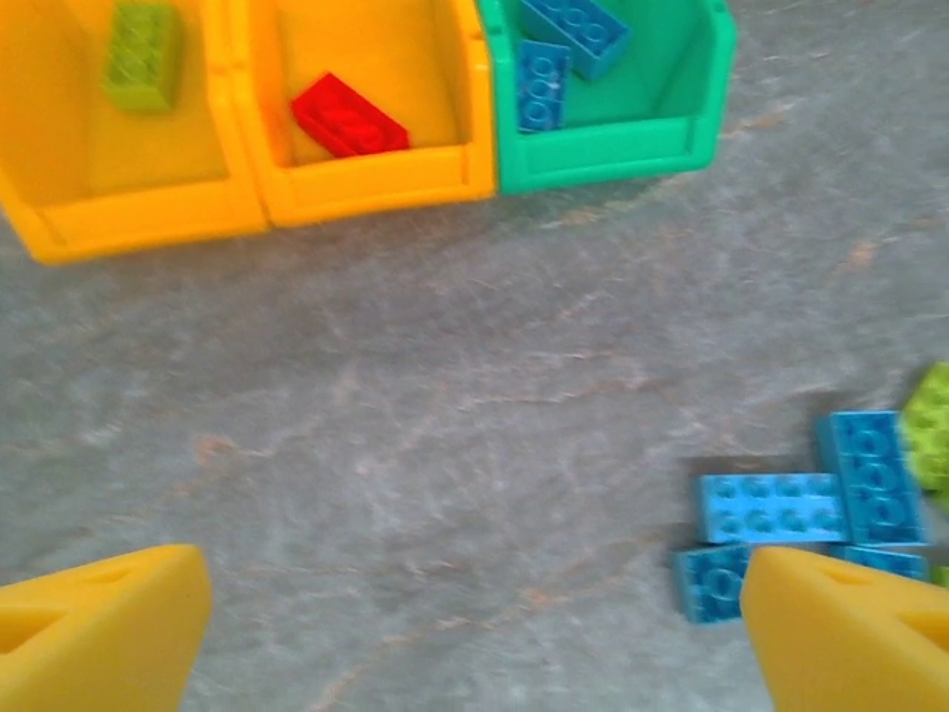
If the robot clears objects from right to left in the image, which does it pick first, the red lego located at [347, 116] or the lime lego located at [144, 55]?
Answer: the red lego
Seen from the wrist camera, if the arm fetches the lime lego located at [144, 55] and brings it back to the gripper's starting point, is the trip out a move to the left?
Answer: yes
